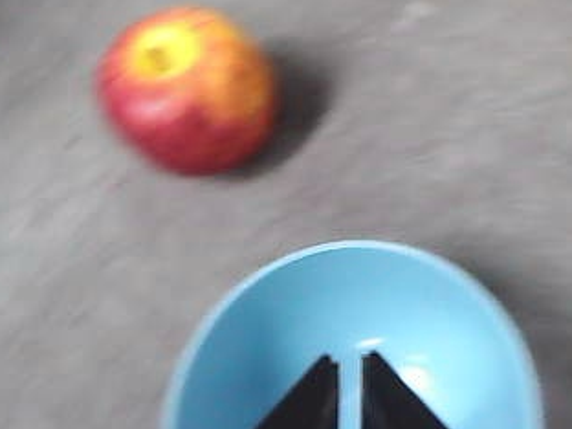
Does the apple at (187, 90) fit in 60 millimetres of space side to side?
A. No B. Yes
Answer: A
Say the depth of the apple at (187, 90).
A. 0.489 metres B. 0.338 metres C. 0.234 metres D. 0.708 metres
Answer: B
